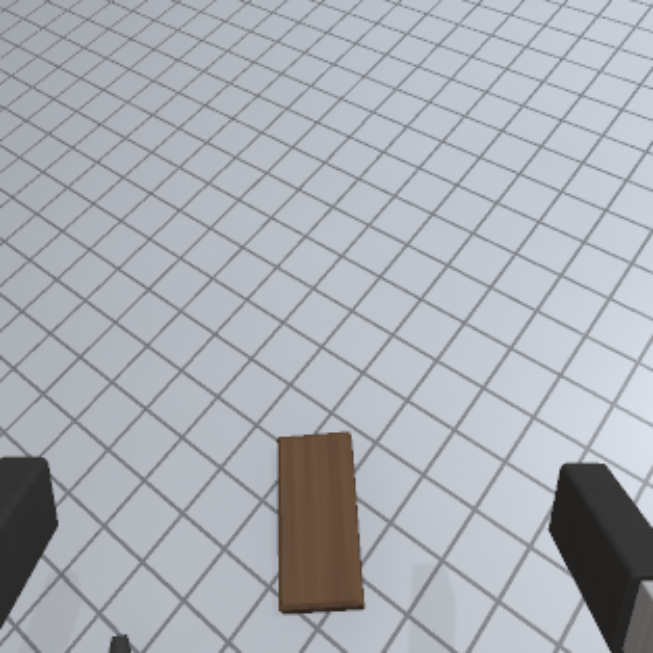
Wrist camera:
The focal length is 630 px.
How much further along its pointing direction must the tool tip go to reach the level of the block located at (319,525)?
(A) 11.3 centimetres (B) 6.0 centimetres
(B) 6.0 centimetres
Camera view: the spot at (17,80) left or right of the gripper?
(A) right (B) left
(B) left
How far is the spot at (17,80) in front of your fingers, counting only the direction they point?
(A) 16.8 centimetres (B) 30.5 centimetres
(B) 30.5 centimetres
Teleop question: on the wrist feed, do I drive up or down to aim at the block located at (319,525)?
(A) up (B) down
(B) down
How far is the block located at (319,525) laterally from where the fingertips are?
Right by 0.4 centimetres.
